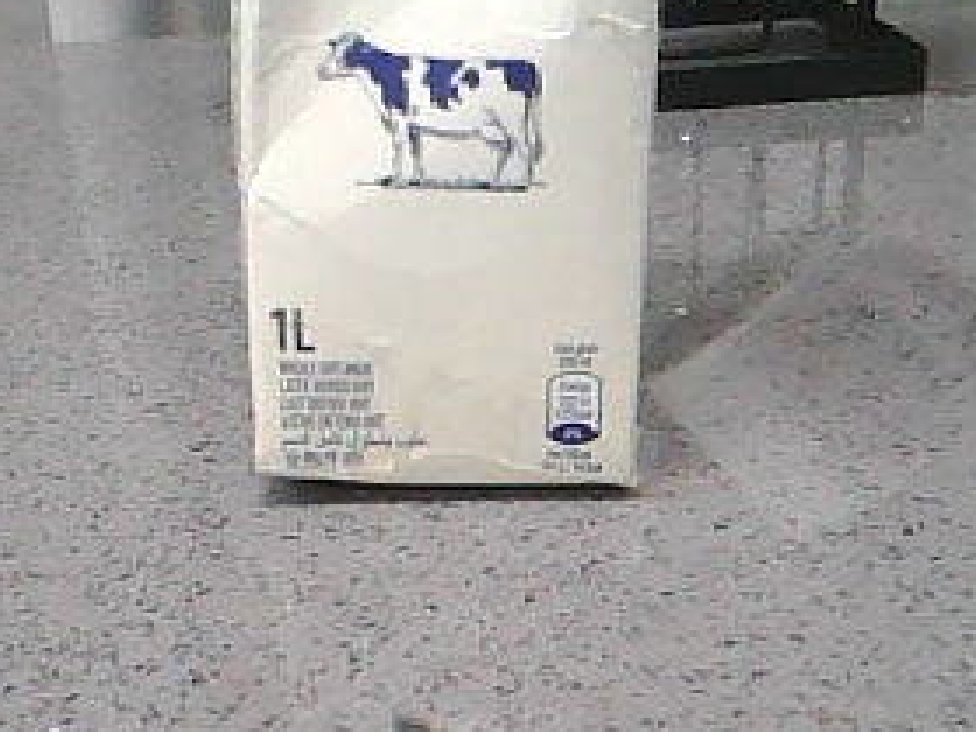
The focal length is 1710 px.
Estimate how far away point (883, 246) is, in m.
0.458
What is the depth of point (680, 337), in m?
0.409
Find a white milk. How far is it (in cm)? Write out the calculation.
Location: (446, 218)
Edge pixels: (236, 110), (655, 110)
Size in pixels = 655 - 236 = 419 px
Physical size: about 7.4 cm
Depth = focal length * physical size / size in pixels = 1710 * 7.4 / 419 = 30.2 cm
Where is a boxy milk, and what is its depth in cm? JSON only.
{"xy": [453, 113], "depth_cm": 29.9}
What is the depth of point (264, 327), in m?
0.319
